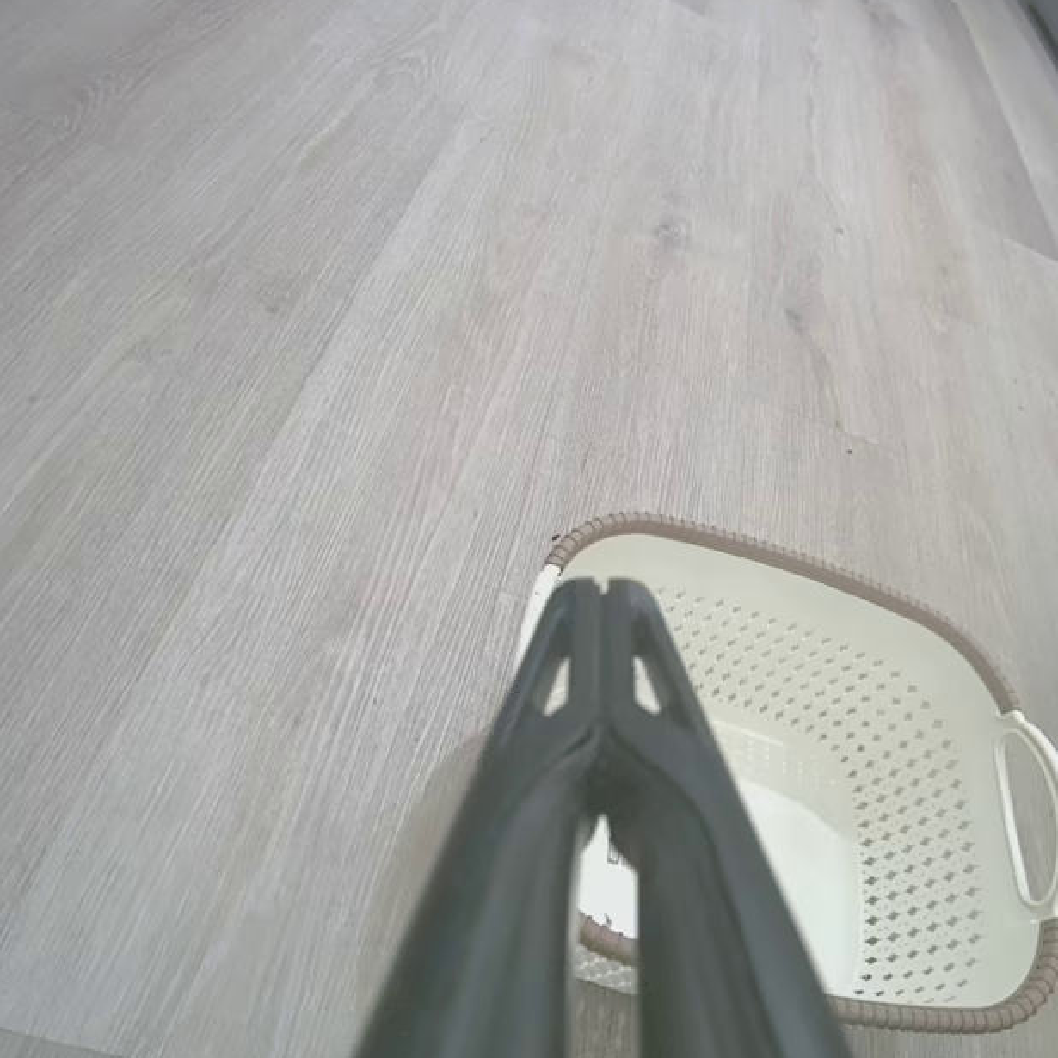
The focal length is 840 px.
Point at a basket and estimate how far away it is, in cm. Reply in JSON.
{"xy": [864, 714], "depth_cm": 57.3}
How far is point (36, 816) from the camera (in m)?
0.432
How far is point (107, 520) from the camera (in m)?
0.543
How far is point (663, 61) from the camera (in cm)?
128.3
